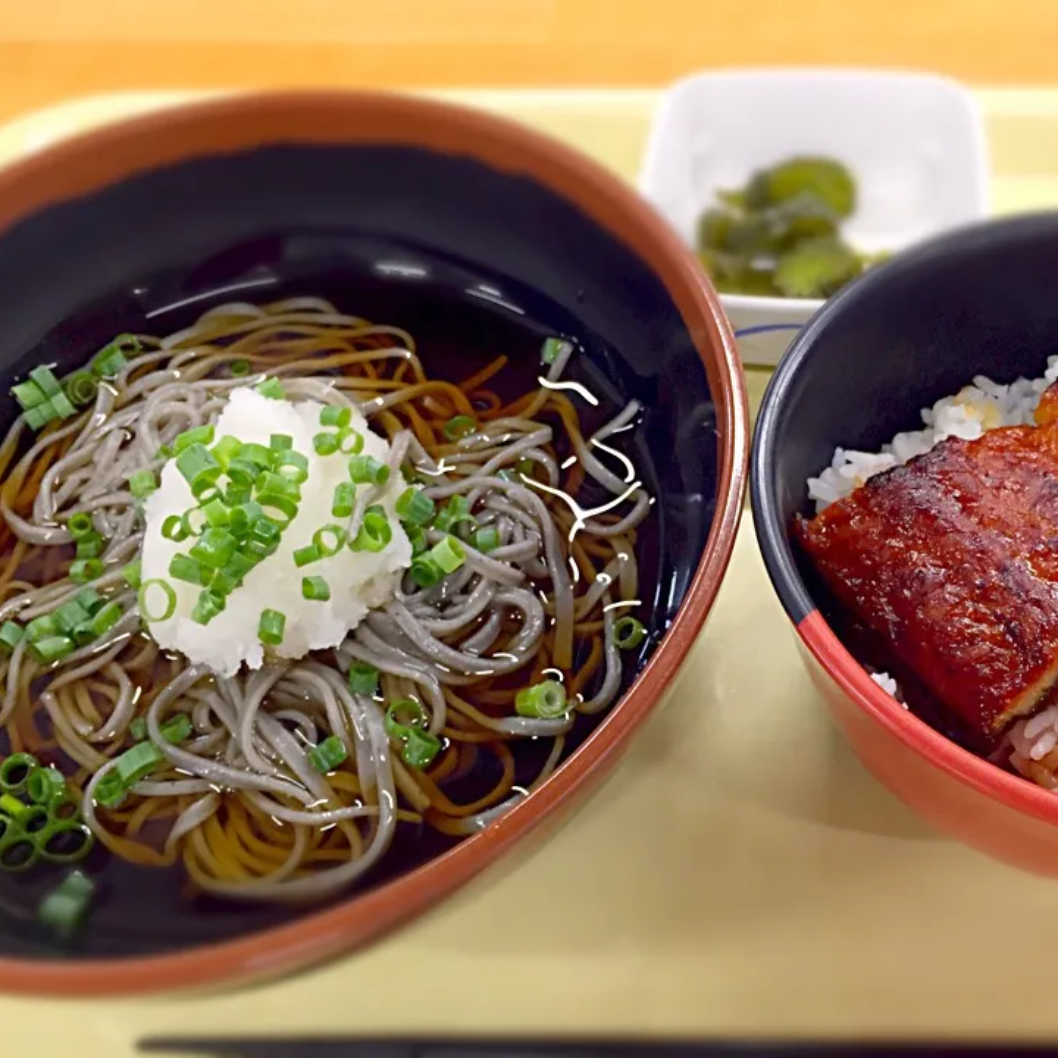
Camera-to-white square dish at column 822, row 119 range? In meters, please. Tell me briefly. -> Approximately 0.382 m.
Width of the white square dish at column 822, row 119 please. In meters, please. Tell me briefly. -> Something like 0.090 m.
